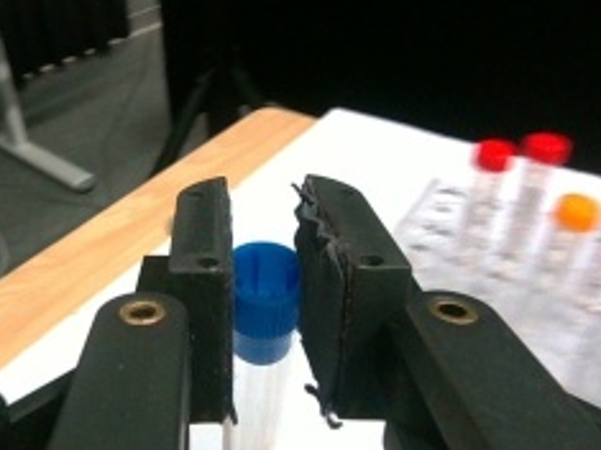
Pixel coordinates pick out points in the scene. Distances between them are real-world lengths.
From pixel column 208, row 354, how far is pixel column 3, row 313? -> 39 cm
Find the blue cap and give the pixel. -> column 264, row 295
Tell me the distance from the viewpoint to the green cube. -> green cube not found
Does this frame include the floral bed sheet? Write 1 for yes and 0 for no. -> 0
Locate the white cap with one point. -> not found
